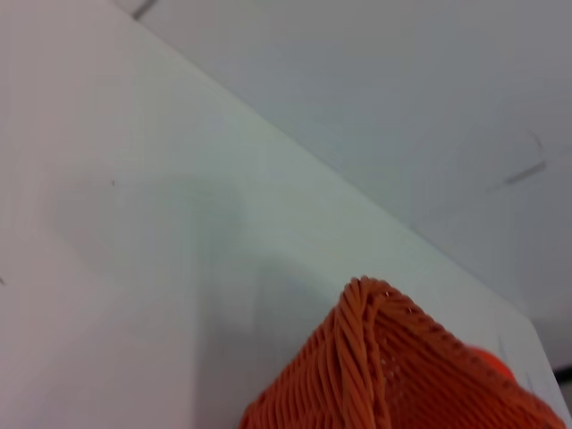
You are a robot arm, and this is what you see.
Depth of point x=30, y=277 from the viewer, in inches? 8.6
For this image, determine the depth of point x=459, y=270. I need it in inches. 28.1
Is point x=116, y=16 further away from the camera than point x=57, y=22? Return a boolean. True
